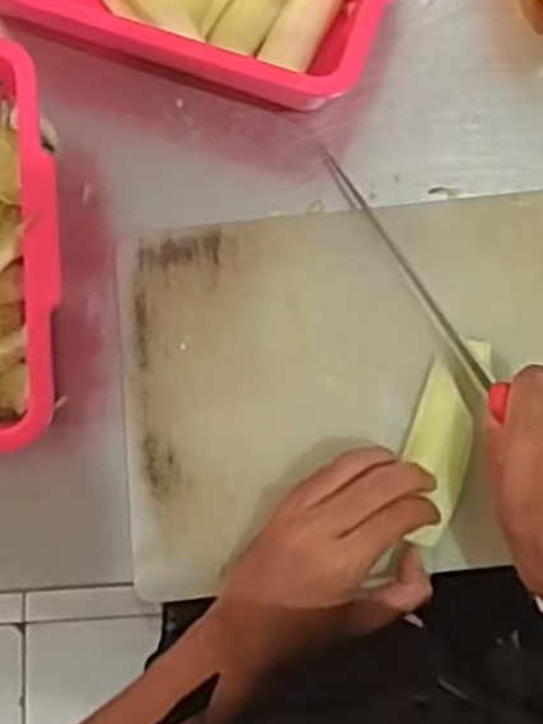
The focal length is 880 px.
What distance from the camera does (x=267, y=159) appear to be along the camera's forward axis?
0.60m

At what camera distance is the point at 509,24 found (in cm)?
59.1

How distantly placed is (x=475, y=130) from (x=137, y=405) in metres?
0.29

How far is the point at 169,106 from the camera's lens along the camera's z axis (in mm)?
596

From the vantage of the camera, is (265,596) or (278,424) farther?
(278,424)

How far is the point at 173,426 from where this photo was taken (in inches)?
22.30

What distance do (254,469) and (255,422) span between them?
2.9cm

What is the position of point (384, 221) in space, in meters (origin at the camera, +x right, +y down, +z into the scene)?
(0.074, -0.093, 0.571)

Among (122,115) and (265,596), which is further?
(122,115)

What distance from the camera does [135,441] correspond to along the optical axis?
567mm

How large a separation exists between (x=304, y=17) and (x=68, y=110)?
0.17m

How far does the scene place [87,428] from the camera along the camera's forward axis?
58.4 cm

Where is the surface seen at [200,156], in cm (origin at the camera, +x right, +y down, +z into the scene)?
(-5.0, -14.3, 60.1)

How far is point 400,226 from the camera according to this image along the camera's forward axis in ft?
1.87

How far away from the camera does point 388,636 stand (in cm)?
50.6

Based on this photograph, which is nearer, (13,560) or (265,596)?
(265,596)

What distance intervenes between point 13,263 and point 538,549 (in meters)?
0.32

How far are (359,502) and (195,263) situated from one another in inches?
7.36

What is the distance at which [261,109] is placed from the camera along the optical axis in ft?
1.95

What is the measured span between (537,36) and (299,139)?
0.605 feet

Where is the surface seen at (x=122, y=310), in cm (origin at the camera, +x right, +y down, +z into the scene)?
(-9.6, -3.5, 57.2)
